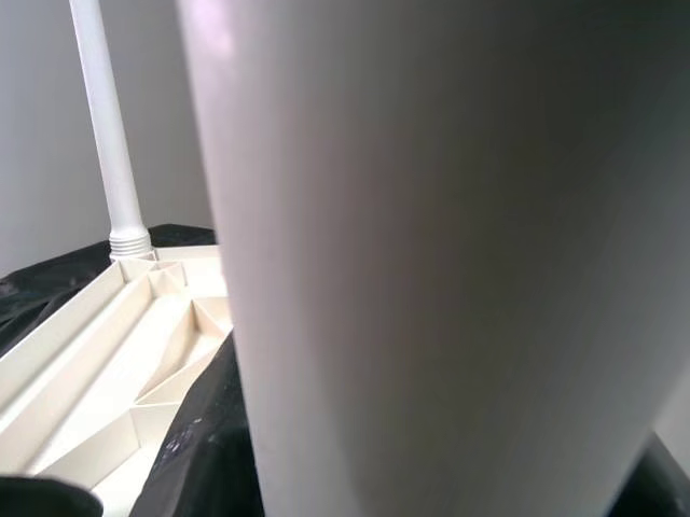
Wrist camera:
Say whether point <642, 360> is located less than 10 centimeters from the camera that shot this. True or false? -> True
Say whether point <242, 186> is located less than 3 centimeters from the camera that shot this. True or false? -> False
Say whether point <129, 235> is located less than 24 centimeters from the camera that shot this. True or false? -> False
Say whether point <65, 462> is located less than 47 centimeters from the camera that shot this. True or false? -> True
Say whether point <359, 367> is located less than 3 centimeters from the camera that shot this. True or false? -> False
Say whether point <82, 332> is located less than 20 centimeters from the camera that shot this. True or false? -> False
